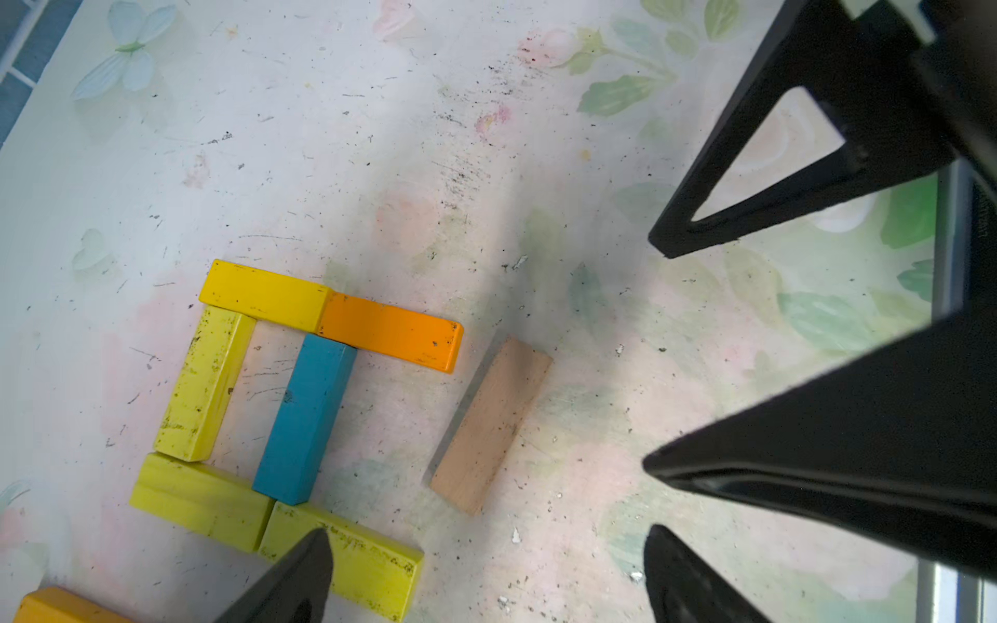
- the orange plank at pixel (403, 334) z-depth: 0.208 meters
- the orange plank at pixel (403, 334) actual length: 0.088 meters
- the orange plank at pixel (403, 334) grip opening: 0.028 meters
- the yellow plank at pixel (195, 496) observed depth: 0.202 meters
